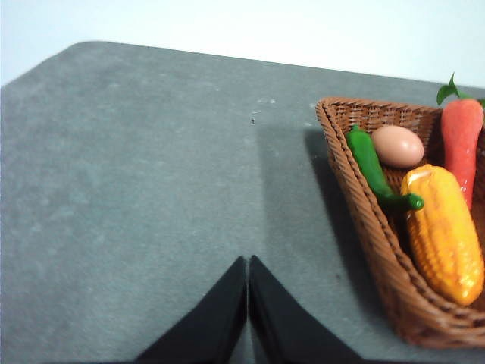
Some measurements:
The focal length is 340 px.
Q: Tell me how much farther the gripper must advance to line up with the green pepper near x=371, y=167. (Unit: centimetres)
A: 21.7 centimetres
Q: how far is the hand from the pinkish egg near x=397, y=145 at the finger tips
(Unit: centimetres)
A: 30.1 centimetres
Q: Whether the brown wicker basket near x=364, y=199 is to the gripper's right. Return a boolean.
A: true
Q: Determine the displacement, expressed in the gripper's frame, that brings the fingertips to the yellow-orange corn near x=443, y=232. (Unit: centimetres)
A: right by 13.8 centimetres, down by 4.8 centimetres, forward by 11.3 centimetres
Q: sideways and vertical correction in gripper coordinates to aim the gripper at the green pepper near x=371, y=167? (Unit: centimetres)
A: right by 12.0 centimetres, down by 3.4 centimetres
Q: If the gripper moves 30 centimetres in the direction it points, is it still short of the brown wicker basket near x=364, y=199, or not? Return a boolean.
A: false
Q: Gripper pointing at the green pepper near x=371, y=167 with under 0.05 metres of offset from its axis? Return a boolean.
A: false
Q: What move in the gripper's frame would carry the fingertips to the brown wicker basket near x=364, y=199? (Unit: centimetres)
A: right by 8.2 centimetres, down by 2.7 centimetres, forward by 12.4 centimetres
